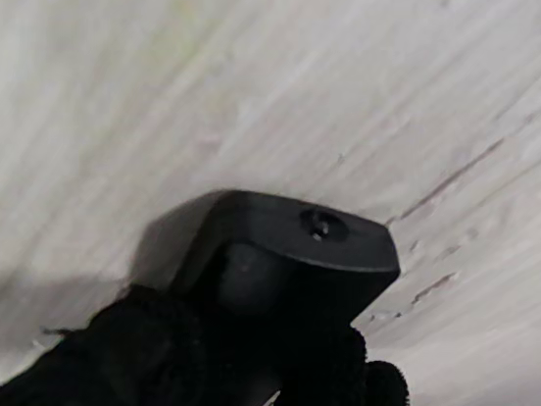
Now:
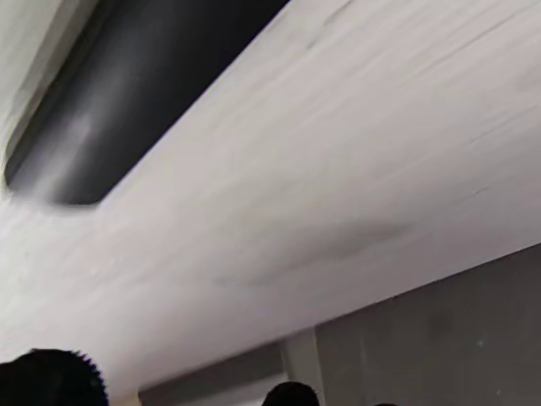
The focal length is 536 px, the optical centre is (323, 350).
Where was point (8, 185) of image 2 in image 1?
out of view
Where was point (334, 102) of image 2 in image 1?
[413, 357]
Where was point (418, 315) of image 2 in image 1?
out of view
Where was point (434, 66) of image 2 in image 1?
[528, 312]
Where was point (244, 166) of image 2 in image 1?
out of view
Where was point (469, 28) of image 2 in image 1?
out of view
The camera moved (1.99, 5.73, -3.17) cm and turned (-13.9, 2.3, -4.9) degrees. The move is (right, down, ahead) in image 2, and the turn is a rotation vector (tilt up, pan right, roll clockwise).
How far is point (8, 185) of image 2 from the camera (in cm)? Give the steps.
Match in image 1: out of view, so can't triangulate
Estimated depth ≈ 21.3 cm
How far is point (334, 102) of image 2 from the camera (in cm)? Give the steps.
Match in image 1: (413, 357)
Lens distortion: small
Corrected for the turn = (413, 357) rotated by (13.9, -2.3, 4.9) degrees = (398, 232)
Shift in y = 232 - 102 = 130 px
Pixels from centre = 232 - 350 = -118 px
Depth = (focal length * move down - pixels from centre * move ahead) / shift = (536 * 5.73 - (-118) * (-3.17)) / 130 = (3071.28 - 374.06) / 130 = 2697.22 / 130 = 20.7 cm
